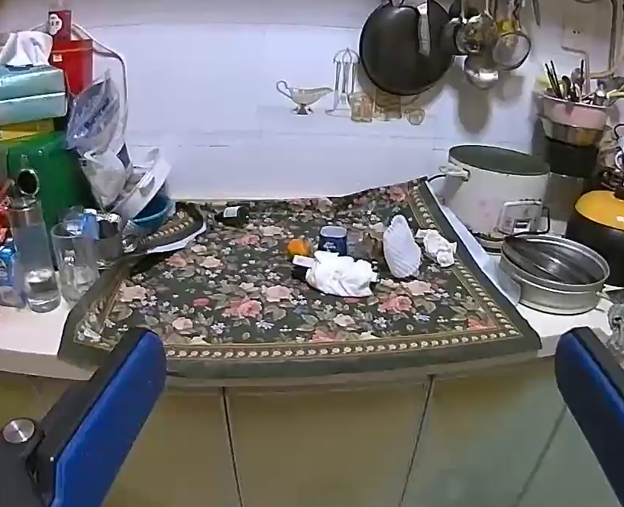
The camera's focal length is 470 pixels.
the surface at (541,175) camera range: 0.912 metres
camera depth of the surface at (308,405): 0.724 metres
the surface at (136,303) vs the surface at (406,80) nearer: the surface at (136,303)
the surface at (615,49) depth from viewpoint: 1.007 metres
the surface at (463,243)/the surface at (26,436) closer to camera: the surface at (26,436)
Euclidean distance the surface at (615,49) to the surface at (26,436): 1.414 metres
